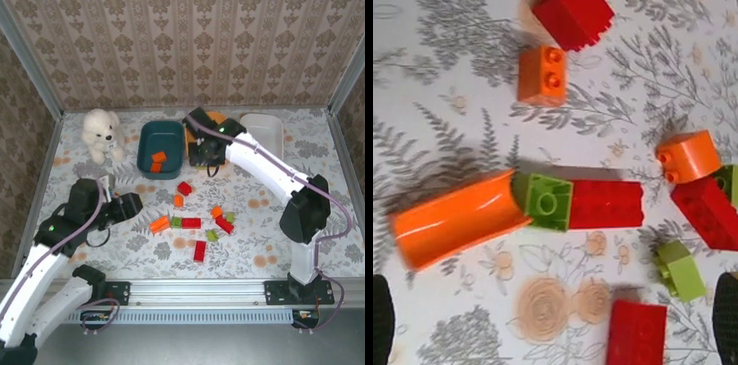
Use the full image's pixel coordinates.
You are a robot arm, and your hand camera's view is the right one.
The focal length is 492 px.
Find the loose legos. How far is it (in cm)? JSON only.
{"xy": [605, 204], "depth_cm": 32.4}
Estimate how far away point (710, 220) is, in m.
0.375
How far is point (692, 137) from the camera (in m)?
0.370
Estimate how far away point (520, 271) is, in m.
0.305
